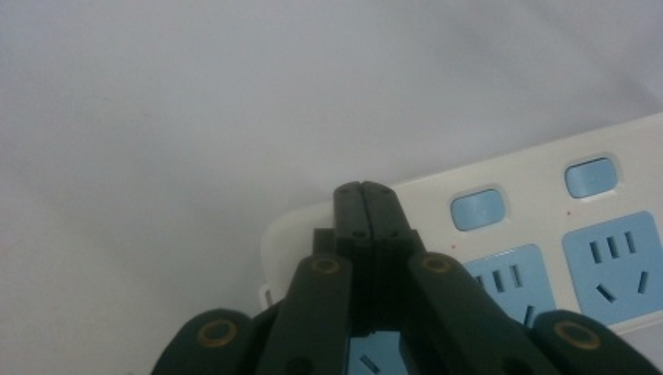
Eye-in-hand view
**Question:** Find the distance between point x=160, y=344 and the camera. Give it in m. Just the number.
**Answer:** 0.138

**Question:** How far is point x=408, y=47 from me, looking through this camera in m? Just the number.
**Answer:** 0.147

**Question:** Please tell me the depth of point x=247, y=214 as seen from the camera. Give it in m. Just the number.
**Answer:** 0.141

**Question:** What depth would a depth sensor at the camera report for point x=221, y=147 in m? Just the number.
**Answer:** 0.142

